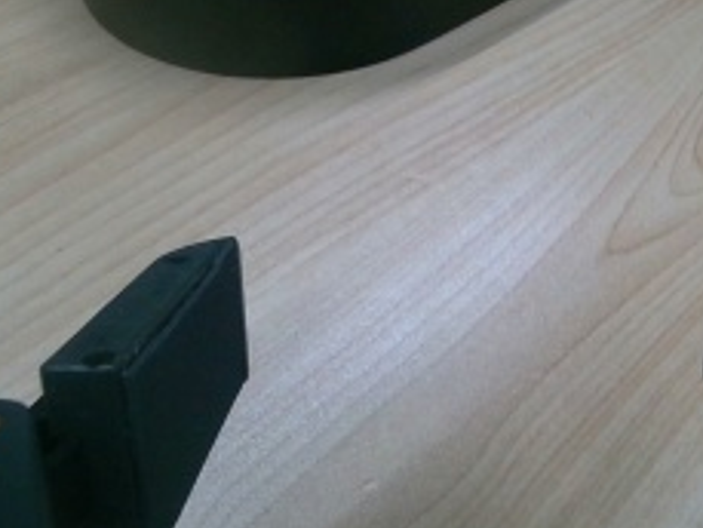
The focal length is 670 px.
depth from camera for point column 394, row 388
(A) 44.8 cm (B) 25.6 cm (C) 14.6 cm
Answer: (C)
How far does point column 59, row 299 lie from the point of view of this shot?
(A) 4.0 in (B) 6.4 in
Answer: (B)
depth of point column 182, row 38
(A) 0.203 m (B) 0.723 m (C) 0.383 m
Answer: (A)
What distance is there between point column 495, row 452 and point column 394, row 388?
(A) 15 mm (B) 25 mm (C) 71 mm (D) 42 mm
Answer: (B)
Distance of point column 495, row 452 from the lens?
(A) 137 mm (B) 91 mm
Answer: (A)
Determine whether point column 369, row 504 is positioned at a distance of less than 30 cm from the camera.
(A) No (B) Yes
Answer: (B)
